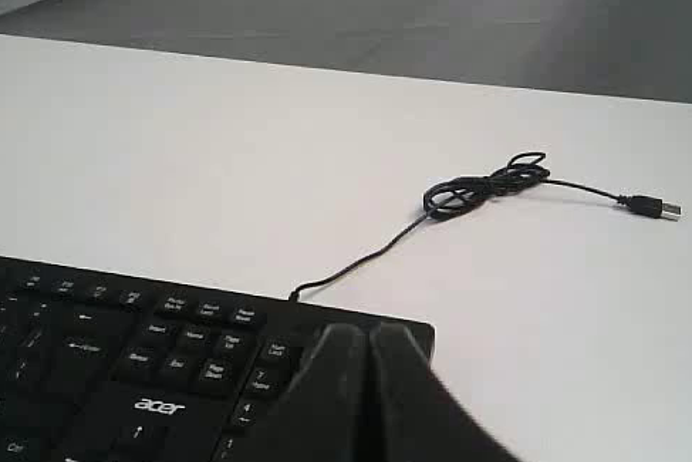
The keyboard near (73, 357) sits 25.1 cm from the gripper's fingertips.
